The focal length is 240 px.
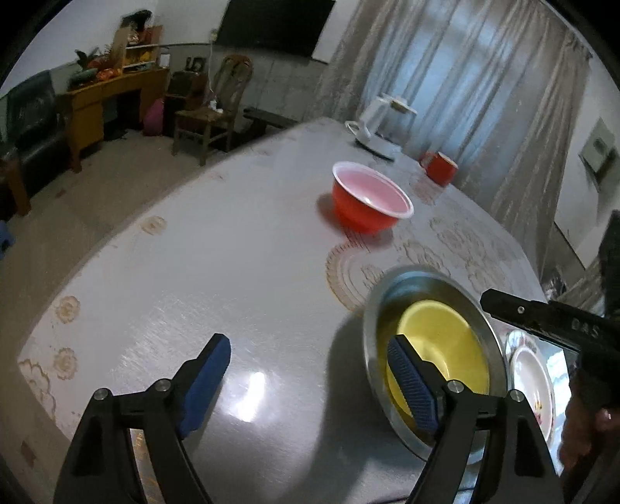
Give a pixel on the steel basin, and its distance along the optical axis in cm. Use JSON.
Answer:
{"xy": [391, 283], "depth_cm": 17.3}

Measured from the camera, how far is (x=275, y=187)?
0.996 feet

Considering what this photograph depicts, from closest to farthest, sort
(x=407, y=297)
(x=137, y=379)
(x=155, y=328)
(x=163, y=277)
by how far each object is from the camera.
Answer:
(x=137, y=379) → (x=155, y=328) → (x=163, y=277) → (x=407, y=297)

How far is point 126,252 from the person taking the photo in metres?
0.17

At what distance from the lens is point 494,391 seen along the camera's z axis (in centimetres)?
14.8

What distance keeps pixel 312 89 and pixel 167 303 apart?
202.7 cm

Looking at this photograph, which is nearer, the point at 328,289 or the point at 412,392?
the point at 412,392

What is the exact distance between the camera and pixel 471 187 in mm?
1465

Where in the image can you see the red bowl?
[368, 202]

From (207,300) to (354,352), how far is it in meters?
0.13

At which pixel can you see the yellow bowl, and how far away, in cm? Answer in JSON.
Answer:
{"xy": [446, 345], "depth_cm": 20.2}

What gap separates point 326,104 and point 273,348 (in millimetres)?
1924

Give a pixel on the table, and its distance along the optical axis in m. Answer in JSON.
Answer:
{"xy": [202, 279], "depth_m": 0.183}

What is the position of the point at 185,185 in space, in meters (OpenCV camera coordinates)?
(-0.151, -0.104, 0.252)

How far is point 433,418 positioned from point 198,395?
0.08 meters

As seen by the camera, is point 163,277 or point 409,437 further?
point 163,277

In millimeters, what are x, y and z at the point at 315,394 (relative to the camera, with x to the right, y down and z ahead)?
(5, 88, 153)

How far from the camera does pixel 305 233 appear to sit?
261 millimetres

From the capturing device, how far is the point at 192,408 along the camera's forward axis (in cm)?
6.6

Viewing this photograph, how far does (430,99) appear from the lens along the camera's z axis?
1.22 meters

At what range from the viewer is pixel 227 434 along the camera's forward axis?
0.383 ft
